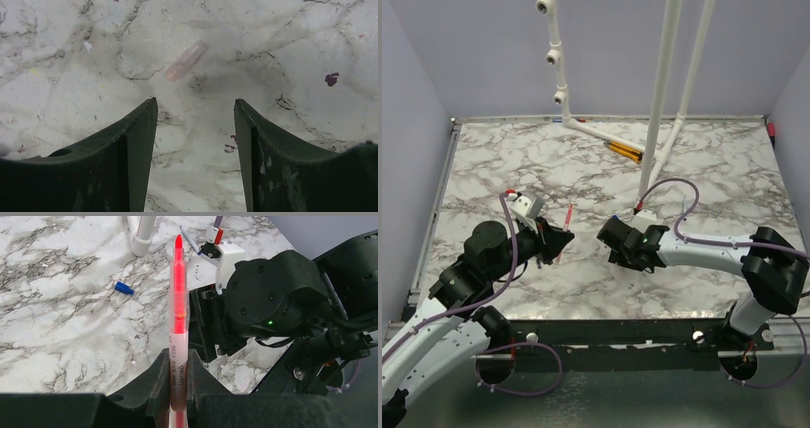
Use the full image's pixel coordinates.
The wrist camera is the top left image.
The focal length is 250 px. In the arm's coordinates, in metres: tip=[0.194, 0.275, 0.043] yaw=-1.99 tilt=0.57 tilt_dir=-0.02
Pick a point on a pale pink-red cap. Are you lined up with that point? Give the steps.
Pale pink-red cap: at (187, 60)
Where the gripper would land: (207, 86)
Offset right in the picture ≈ -0.015 m
Offset up in the picture ≈ 0.019 m
Picture right, in the arm's axes = (cos(yaw), sin(yaw)) = (cos(-1.99), sin(-1.99)) = (-0.407, -0.913)
Picture up, in the arm's axes = (-sin(yaw), cos(yaw)) = (0.913, -0.407)
Move = offset right * picture right + offset up * picture up = -0.015 * (-0.407, -0.913) + 0.019 * (0.913, -0.407) = (0.023, 0.006) m
Target = tip + move = (0.194, 0.275) + (0.023, 0.006) = (0.217, 0.281) m
Distance to move = sqrt(0.023^2 + 0.006^2) = 0.024 m
Lined up (within 0.02 m)? 0.024 >= 0.02, so no
